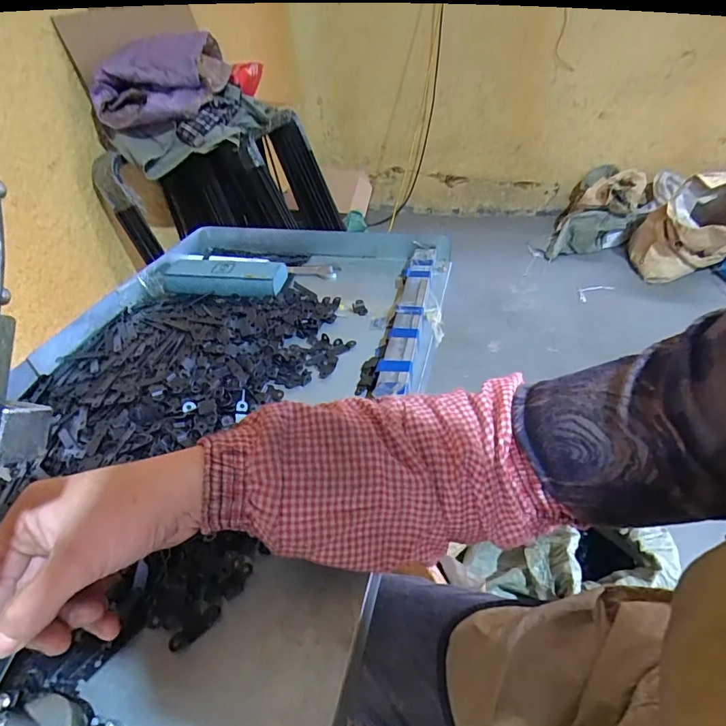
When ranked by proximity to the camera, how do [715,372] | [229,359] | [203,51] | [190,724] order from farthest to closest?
[203,51], [229,359], [190,724], [715,372]

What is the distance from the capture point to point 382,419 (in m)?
0.311

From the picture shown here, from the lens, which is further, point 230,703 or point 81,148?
point 81,148

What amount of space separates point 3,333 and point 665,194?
112.76 inches

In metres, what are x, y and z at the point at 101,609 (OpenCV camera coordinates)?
(-0.141, 0.133, 0.249)

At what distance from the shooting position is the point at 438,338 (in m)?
0.536

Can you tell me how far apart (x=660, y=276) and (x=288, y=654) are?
2.345m

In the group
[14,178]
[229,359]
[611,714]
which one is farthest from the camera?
[14,178]

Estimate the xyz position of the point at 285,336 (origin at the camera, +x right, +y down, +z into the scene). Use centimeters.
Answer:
(-9.0, -3.0, 53.0)

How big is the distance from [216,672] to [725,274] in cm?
239.8

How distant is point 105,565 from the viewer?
0.238 m

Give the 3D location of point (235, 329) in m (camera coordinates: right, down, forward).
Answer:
(-0.148, -0.039, 0.537)

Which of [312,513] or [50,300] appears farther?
[50,300]

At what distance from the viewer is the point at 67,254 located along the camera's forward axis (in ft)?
4.166

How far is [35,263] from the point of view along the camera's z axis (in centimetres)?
120.9

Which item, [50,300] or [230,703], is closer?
[230,703]

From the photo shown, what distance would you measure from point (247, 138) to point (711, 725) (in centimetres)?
153.3

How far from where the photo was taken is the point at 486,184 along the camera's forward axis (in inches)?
106.75

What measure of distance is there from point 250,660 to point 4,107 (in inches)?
51.48

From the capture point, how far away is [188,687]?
0.891 feet

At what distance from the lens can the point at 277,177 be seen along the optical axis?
1.768 meters

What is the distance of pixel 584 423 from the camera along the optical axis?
277 mm

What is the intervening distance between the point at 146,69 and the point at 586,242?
202.2 centimetres
